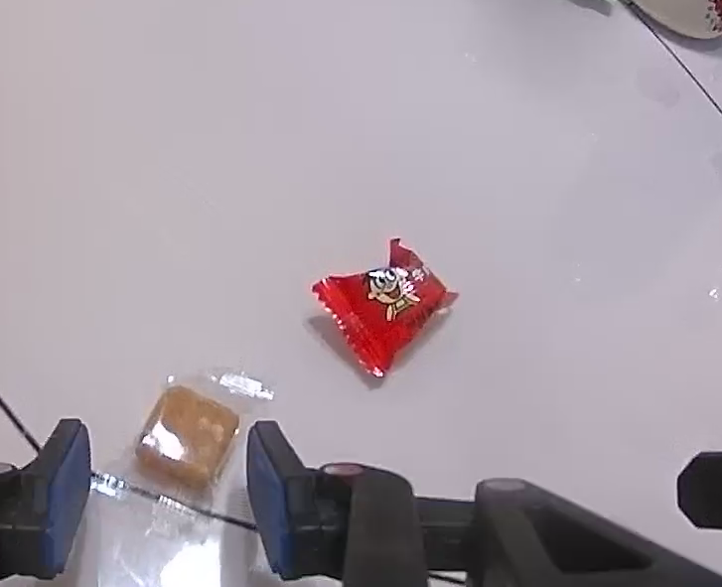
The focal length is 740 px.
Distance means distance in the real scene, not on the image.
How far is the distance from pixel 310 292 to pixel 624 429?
0.366 feet

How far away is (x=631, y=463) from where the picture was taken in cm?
22.1

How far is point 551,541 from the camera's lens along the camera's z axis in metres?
0.089

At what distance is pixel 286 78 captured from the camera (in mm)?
288

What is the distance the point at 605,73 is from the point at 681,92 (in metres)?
0.050

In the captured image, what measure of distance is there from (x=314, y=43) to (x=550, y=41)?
0.423 ft

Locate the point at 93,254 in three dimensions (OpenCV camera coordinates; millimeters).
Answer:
(-82, -12, 217)

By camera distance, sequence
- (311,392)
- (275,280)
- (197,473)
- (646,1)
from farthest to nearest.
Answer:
(646,1), (275,280), (311,392), (197,473)

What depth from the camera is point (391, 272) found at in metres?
0.215

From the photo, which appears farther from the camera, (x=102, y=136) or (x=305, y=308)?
(x=102, y=136)

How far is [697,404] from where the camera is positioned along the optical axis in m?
0.242

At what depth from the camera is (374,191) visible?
26.2cm

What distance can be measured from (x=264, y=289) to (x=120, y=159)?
2.80 inches

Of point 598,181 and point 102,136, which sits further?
point 598,181

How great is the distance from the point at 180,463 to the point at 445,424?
0.079m

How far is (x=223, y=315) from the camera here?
0.711 feet

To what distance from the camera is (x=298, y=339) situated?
0.218m

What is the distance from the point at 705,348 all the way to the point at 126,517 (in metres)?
0.209

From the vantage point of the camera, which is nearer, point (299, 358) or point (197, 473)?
point (197, 473)

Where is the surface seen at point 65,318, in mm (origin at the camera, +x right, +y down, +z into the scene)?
(-85, 8, 202)

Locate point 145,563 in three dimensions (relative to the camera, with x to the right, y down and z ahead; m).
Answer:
(-0.050, 0.067, 0.169)

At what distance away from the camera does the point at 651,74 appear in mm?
363

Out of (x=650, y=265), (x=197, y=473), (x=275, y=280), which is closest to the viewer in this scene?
(x=197, y=473)
